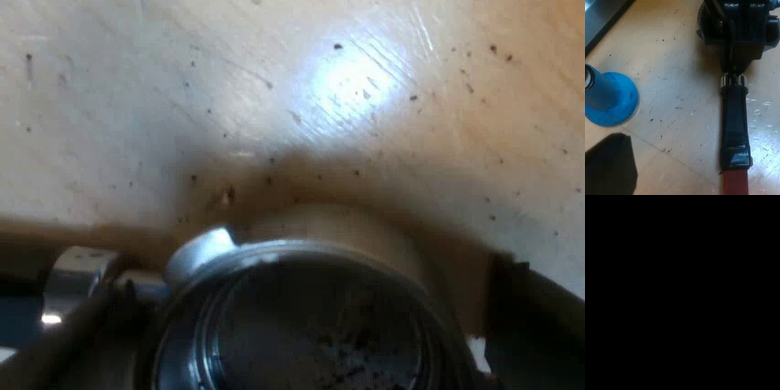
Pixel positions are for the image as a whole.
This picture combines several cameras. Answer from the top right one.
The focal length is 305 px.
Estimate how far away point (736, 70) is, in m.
0.267
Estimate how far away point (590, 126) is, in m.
0.281
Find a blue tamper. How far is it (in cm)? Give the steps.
Position in the image: (606, 99)
Opposite edges: (592, 121), (606, 72)
Apparent size = sqrt((606 - 592)**2 + (121 - 72)**2) = 51 px
Real size ~ 4.5 cm
Distance = focal length * real size / apparent size = 305 * 4.5 / 51 = 26.9 cm
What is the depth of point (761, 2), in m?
0.203
